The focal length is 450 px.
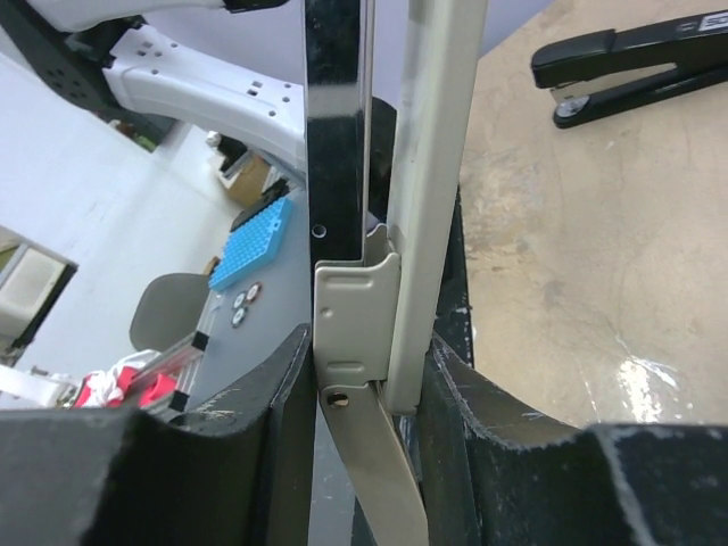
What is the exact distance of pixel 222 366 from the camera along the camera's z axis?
26.46 inches

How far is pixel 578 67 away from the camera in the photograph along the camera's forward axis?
34.5 centimetres

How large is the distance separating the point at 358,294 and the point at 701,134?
12.24 inches

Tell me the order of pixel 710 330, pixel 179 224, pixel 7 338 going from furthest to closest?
pixel 179 224 → pixel 7 338 → pixel 710 330

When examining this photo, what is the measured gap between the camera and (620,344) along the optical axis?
0.27 meters

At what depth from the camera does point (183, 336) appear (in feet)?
4.19

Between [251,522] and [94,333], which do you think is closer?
[251,522]

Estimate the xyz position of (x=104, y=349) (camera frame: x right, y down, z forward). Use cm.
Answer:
(-128.9, 33.4, 212.5)

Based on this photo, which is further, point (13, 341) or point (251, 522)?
point (13, 341)

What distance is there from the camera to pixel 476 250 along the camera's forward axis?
40.5cm

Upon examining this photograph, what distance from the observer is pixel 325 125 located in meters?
0.10

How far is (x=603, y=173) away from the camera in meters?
0.34

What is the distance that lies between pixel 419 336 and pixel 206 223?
2.83 m

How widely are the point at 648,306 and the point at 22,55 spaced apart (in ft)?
1.71

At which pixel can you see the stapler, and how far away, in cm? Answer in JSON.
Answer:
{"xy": [427, 171], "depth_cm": 9.9}

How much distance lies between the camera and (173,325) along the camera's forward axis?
4.250 feet

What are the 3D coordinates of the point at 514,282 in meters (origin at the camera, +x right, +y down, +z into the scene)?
(0.112, 0.002, 0.354)

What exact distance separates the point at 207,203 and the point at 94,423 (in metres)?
2.96
